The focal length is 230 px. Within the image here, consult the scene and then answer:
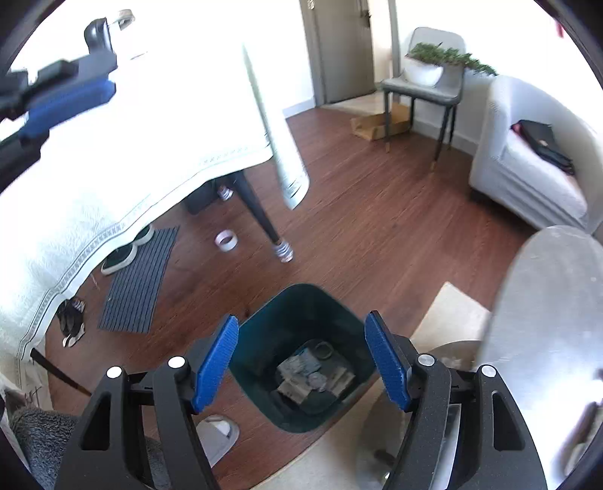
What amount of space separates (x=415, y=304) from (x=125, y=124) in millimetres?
833

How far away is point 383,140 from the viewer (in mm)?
1308

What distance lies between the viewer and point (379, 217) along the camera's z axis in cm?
89.2

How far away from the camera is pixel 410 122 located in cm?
128.7

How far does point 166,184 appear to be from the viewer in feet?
1.16

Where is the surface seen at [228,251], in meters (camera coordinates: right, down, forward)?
(-0.288, -0.013, 0.896)

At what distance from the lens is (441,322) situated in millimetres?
590

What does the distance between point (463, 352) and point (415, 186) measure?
32.40 inches

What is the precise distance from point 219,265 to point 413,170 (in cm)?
106.0

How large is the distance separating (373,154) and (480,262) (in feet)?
2.75

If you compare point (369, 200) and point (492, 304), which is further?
point (369, 200)

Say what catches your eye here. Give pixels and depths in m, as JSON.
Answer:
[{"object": "bin", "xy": [302, 362], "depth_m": 0.565}]

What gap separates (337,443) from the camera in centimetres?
44.1

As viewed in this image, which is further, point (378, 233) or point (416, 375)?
point (378, 233)

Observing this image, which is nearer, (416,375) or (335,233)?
(416,375)

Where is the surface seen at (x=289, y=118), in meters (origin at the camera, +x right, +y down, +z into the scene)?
(-0.101, -1.169, 1.753)

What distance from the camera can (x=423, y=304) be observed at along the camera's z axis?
642mm

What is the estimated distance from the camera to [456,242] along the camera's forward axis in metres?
0.76
